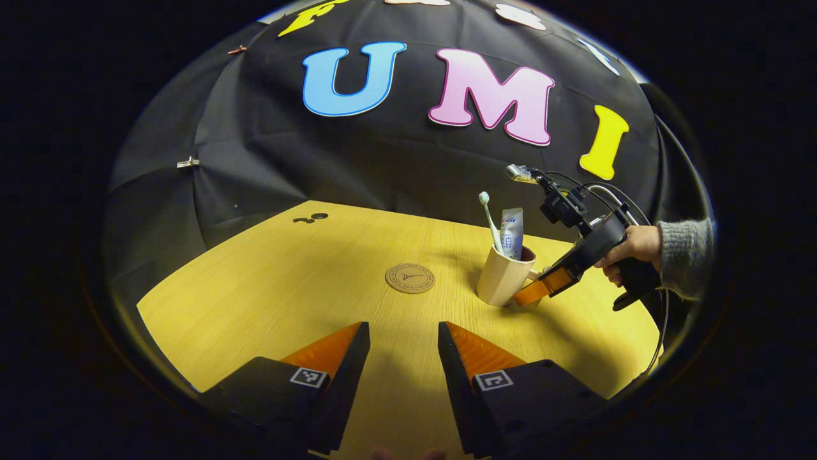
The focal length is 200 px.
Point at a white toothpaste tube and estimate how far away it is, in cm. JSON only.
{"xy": [510, 231], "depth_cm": 30.3}
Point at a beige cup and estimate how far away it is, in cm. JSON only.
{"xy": [501, 281], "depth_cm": 28.4}
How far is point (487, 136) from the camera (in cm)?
45.5
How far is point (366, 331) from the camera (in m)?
0.139
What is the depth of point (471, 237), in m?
0.560
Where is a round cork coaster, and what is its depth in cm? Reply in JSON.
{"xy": [410, 278], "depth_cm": 35.8}
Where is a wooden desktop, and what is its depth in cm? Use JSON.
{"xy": [287, 287], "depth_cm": 28.5}
